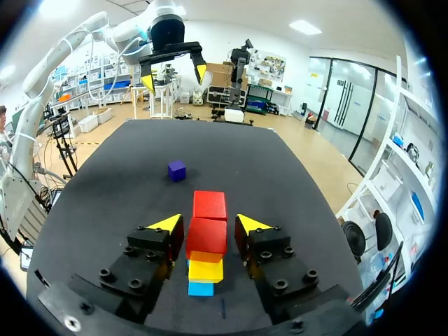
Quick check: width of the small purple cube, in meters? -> 0.038 meters
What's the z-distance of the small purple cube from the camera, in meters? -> 0.304 meters
